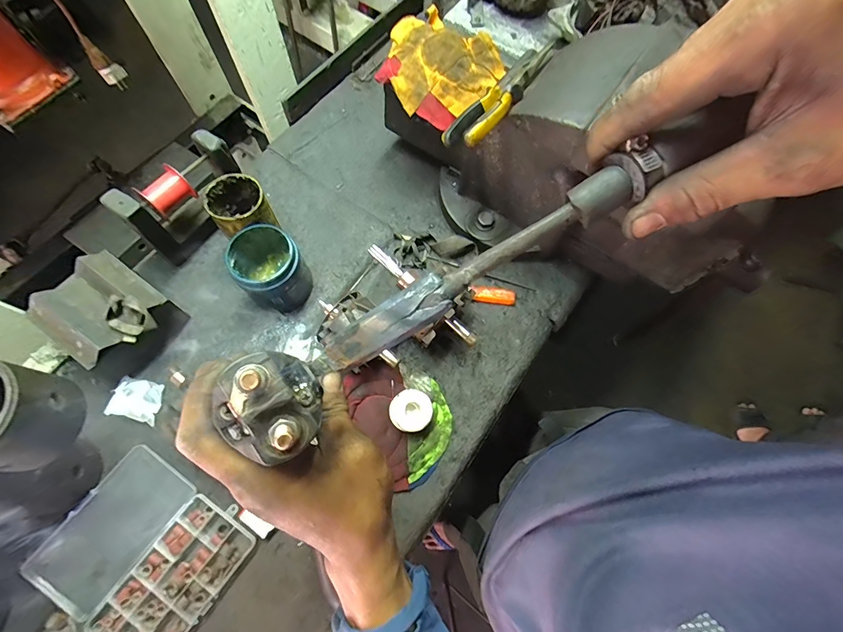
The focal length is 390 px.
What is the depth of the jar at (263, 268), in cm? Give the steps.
Edges: (236, 234), (305, 303)
Real span ≈ 13.8 cm
Span in the image = sqrt((305 - 236)^2 + (303 - 234)^2) = 98 px
Distance = focal length * real span / span in the image = 390 * 13.8 / 98 = 54.9 cm
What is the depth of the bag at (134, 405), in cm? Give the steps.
Edges: (112, 394), (161, 406)
Real span ≈ 6.8 cm
Span in the image = sqrt((161 - 112)^2 + (406 - 394)^2) = 50 px
Distance = focal length * real span / span in the image = 390 * 6.8 / 50 = 53.0 cm
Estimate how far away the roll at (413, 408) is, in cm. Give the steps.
Edges: (388, 410), (433, 410)
Real span ≈ 6.0 cm
Span in the image = 433 - 388 = 45 px
Distance = focal length * real span / span in the image = 390 * 6.0 / 45 = 52.0 cm
